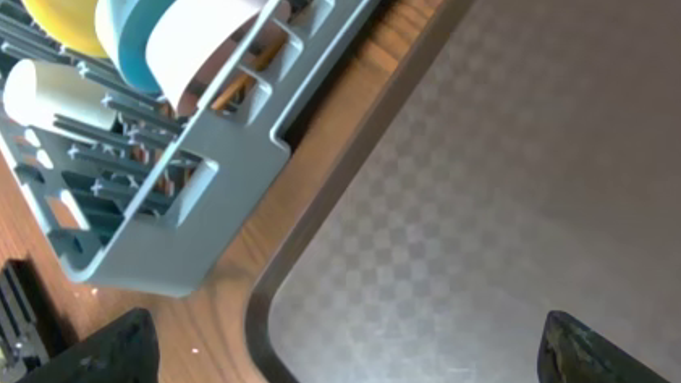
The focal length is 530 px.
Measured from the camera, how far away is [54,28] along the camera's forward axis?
45.1cm

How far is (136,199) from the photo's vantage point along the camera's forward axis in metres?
0.369

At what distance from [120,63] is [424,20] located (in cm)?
23.5

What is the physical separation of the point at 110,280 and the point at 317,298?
0.155m

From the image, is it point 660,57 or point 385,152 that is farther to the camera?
point 385,152

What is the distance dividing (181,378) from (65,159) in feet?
0.815

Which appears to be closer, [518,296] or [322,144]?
[518,296]

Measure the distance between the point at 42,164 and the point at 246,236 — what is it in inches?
8.79

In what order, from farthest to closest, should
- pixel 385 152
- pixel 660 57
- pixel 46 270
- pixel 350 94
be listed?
pixel 46 270, pixel 350 94, pixel 385 152, pixel 660 57

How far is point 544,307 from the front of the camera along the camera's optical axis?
12.21 inches

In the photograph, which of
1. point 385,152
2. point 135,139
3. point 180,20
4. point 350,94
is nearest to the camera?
point 180,20

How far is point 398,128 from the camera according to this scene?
386 mm

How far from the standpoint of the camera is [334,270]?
1.273 feet

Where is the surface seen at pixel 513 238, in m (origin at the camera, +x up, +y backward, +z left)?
(-0.029, -0.328, -0.108)

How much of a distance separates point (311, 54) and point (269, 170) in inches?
3.99

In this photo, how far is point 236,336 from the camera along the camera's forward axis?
0.424m

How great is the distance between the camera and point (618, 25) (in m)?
0.323

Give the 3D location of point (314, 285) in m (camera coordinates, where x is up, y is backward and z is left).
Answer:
(-0.069, -0.394, 0.019)

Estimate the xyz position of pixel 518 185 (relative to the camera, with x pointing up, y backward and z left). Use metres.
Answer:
(0.004, -0.333, -0.113)

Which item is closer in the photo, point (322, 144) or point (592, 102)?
point (592, 102)

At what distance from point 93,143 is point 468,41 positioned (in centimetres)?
39.0

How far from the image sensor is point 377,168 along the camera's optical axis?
38.8 centimetres

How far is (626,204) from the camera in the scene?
300 millimetres
